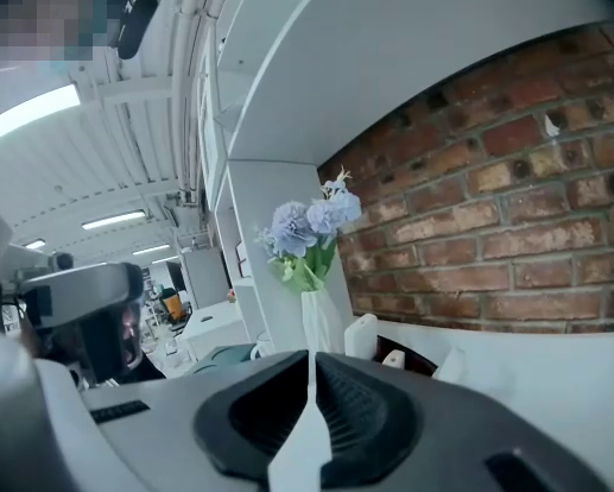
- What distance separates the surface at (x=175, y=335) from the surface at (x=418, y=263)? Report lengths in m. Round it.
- 3.76 m
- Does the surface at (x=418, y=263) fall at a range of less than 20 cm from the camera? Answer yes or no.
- no
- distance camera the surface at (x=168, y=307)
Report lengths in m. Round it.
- 2.98 m
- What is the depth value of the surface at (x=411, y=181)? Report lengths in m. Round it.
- 0.35 m
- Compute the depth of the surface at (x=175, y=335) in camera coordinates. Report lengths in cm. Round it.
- 257 cm
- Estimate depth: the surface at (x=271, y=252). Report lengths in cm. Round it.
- 32 cm
